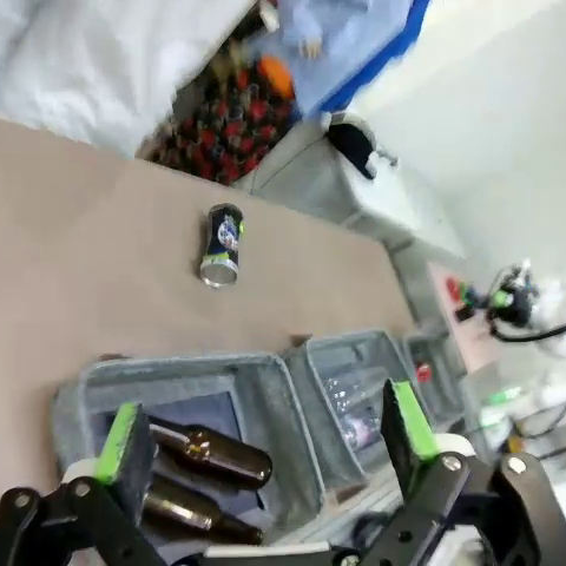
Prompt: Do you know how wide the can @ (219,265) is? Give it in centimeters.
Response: approx. 4.7 cm

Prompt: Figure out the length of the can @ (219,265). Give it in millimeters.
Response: approx. 133 mm

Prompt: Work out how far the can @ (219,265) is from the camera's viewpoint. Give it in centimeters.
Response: approx. 59.6 cm

